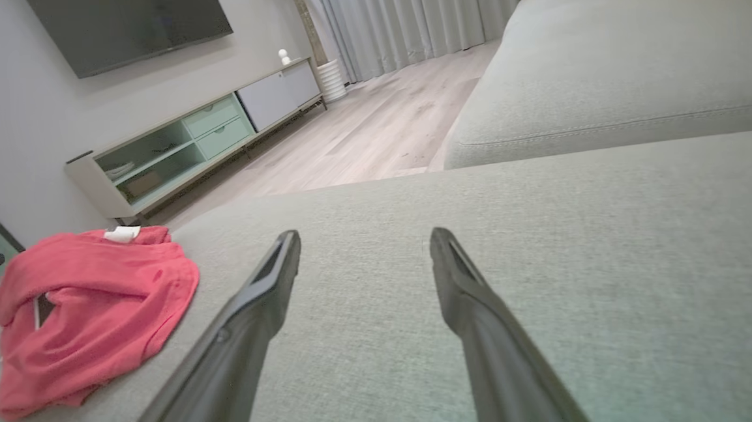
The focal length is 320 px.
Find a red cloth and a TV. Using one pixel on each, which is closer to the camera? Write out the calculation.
Red cloth: at (120, 286), depth ≈ 28.4 cm
TV: at (126, 7), depth ≈ 187.7 cm
Compare the depths: 28.4 < 187.7
Answer: red cloth
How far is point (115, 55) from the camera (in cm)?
183.2
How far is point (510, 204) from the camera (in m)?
0.240
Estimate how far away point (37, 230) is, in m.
1.607
